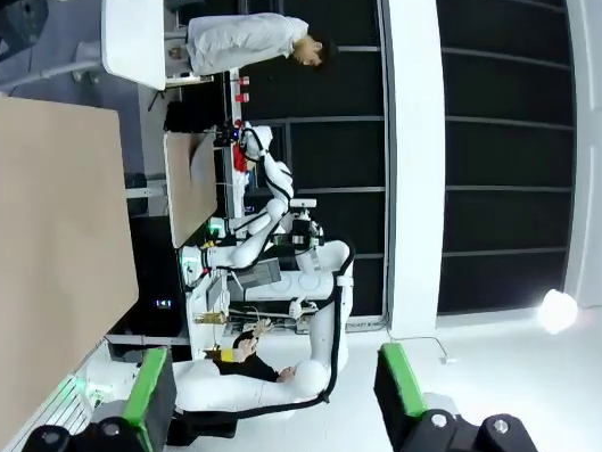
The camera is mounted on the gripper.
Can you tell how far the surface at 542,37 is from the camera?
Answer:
Approx. 4.5 meters
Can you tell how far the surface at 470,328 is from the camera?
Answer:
Approx. 5.2 meters
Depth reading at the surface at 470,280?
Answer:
Approx. 5.3 meters
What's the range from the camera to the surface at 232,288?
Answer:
Approx. 3.9 meters
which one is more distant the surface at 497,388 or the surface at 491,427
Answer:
The surface at 497,388
